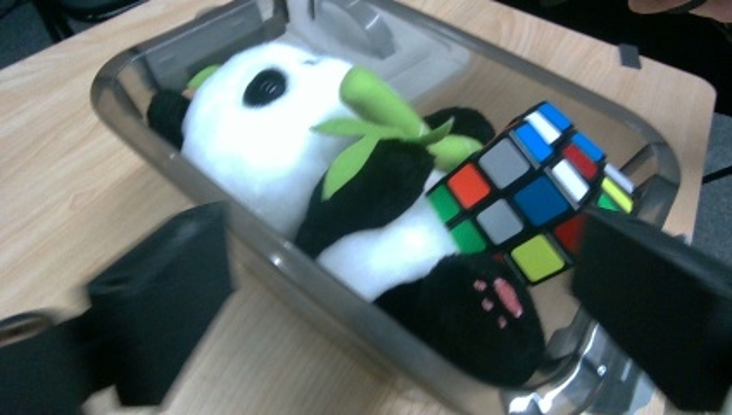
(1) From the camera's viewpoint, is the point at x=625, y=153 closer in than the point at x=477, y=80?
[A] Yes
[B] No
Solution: A
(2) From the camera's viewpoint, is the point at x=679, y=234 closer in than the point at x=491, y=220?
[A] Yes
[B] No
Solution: B
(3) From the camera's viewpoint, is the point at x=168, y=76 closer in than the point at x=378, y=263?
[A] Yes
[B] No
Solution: B
